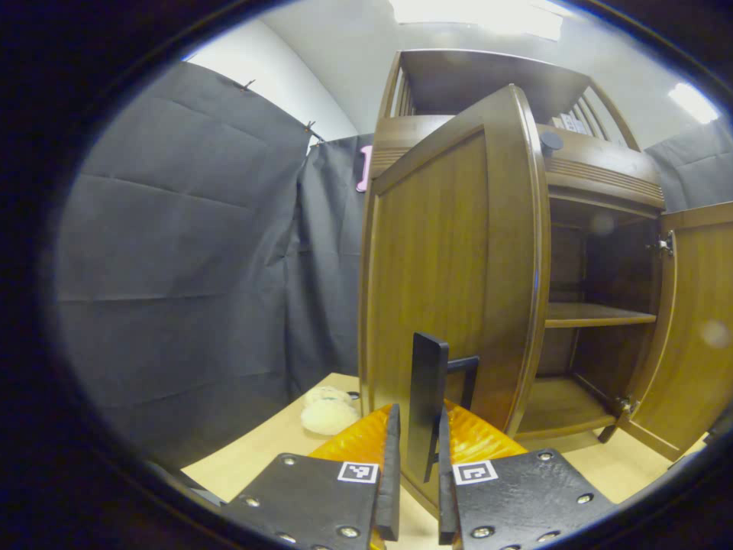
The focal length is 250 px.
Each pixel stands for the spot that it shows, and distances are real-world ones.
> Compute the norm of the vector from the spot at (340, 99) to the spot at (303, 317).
2.80 m
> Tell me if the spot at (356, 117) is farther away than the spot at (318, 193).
yes
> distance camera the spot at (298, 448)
0.45 m
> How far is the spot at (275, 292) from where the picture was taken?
1.38 m
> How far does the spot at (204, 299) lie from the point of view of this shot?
0.93 m
